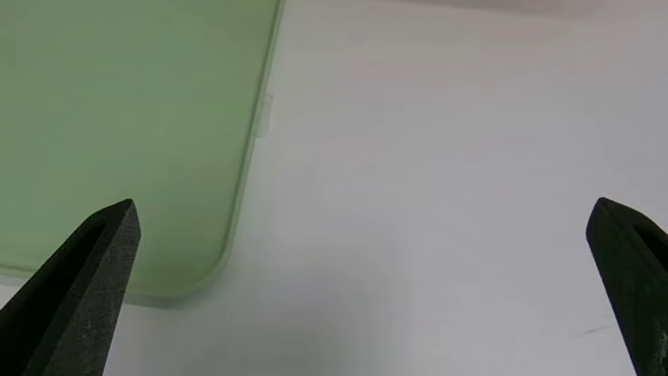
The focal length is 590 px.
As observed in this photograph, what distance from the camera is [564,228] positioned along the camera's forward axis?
0.332 meters

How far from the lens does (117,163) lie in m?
0.343

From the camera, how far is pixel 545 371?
29.6 centimetres

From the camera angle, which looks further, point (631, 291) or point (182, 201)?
point (182, 201)

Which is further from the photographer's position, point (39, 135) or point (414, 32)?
point (414, 32)

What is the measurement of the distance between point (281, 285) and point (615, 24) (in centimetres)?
27.4

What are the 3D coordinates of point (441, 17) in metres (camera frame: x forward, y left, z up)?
(0.396, -0.069, 0.109)

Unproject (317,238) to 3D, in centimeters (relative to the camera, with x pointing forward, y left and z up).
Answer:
(32.6, 1.0, -2.8)

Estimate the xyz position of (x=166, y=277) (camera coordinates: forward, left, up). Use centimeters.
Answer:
(31.3, 9.1, -4.9)

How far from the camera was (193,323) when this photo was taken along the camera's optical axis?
0.303 meters

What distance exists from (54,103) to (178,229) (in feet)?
0.388

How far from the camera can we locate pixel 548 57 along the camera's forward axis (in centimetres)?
38.4

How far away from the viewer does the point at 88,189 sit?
0.335 metres

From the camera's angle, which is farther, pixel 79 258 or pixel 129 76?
pixel 129 76

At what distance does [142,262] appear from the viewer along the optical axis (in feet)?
1.037

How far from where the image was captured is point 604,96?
37.2cm

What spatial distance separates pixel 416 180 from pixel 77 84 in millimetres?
216

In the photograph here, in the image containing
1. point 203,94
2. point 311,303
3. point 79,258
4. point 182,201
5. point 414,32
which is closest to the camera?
point 79,258

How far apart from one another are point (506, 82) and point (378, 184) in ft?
0.354

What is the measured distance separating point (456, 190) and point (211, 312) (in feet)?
0.504

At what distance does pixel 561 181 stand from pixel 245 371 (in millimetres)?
207

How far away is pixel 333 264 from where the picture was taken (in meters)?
0.319

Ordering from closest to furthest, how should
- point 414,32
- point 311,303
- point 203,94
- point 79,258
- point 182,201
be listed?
point 79,258 < point 311,303 < point 182,201 < point 203,94 < point 414,32
